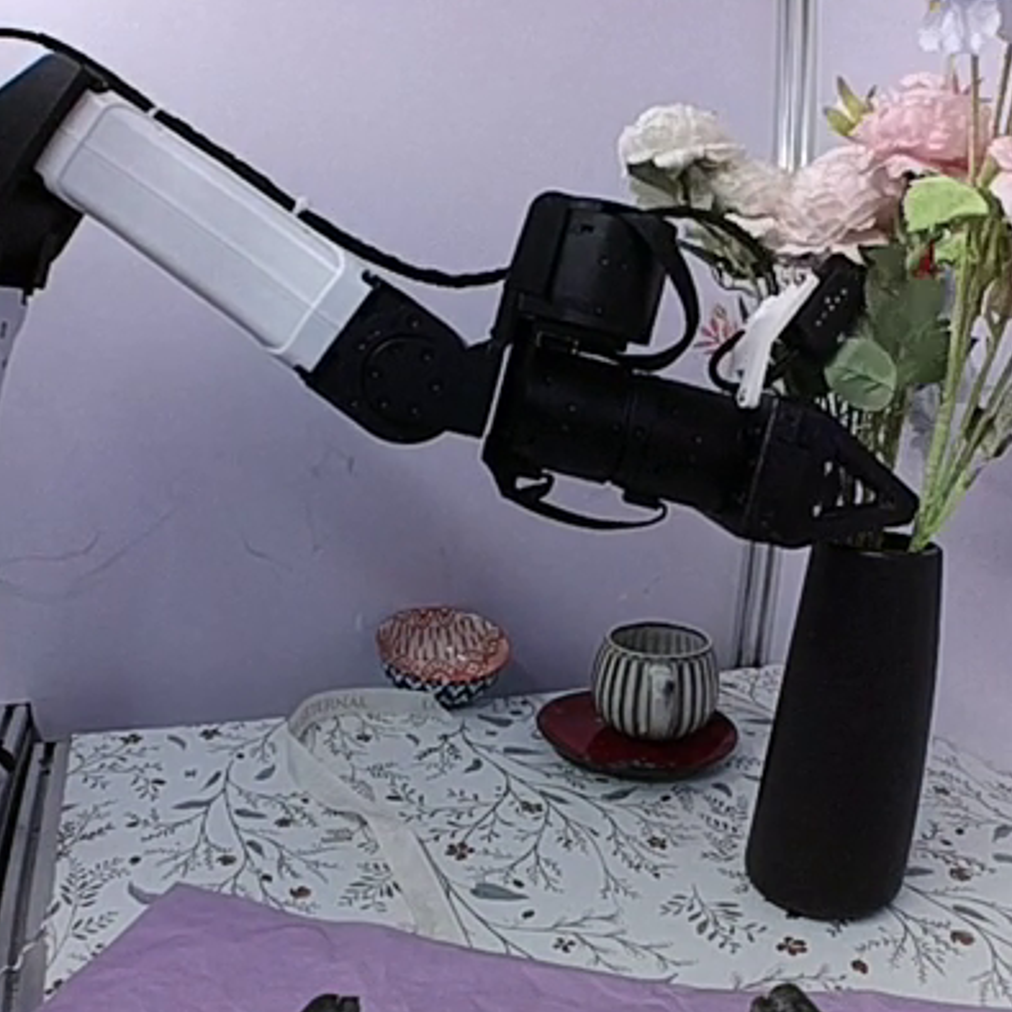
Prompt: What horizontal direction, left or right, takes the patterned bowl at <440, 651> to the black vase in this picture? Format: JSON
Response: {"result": "right"}

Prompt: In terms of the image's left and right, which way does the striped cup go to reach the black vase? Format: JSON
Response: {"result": "right"}

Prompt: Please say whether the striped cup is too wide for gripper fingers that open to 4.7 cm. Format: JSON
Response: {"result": true}

